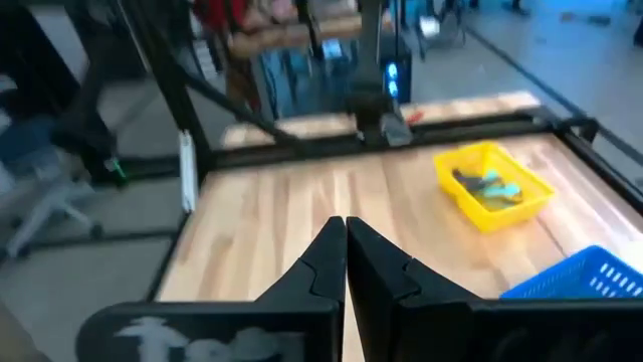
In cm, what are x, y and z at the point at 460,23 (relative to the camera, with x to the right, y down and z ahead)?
(161.4, -179.3, 372.8)

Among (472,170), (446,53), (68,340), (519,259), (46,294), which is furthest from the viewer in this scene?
(446,53)

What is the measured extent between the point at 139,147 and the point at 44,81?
82.5 cm

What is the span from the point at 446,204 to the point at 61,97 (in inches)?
121.72

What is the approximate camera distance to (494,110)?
2.458ft

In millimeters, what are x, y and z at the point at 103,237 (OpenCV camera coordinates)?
(-1198, 320, 1802)

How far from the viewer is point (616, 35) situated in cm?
304.1

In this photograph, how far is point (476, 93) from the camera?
264.3 centimetres

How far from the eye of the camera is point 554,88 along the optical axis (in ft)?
8.155

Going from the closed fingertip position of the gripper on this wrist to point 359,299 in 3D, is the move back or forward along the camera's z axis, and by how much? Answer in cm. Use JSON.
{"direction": "back", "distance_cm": 2.3}

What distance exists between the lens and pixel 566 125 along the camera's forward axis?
0.630 m

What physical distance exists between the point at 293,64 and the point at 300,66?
0.072 meters

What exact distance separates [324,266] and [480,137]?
2.240ft

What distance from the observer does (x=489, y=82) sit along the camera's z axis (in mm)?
2733

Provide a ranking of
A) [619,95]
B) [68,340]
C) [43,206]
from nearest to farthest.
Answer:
[68,340] < [43,206] < [619,95]

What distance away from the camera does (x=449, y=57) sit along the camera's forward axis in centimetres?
325.3

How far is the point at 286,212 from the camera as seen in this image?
58.8cm

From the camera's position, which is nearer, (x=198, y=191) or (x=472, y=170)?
(x=472, y=170)

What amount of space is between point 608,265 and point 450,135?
1.174 feet

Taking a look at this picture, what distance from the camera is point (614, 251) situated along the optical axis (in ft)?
1.434

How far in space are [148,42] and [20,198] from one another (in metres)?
2.417

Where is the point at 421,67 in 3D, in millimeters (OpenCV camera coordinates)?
(979, -1082, 3151)

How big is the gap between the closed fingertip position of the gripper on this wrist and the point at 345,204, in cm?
47.7

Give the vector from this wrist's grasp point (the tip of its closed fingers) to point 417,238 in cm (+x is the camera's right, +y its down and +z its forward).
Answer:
(13.9, 7.1, 39.3)

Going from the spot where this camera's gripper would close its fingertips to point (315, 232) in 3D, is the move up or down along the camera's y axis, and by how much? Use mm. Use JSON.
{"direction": "down", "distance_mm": 68}

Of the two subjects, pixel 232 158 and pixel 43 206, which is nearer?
pixel 232 158
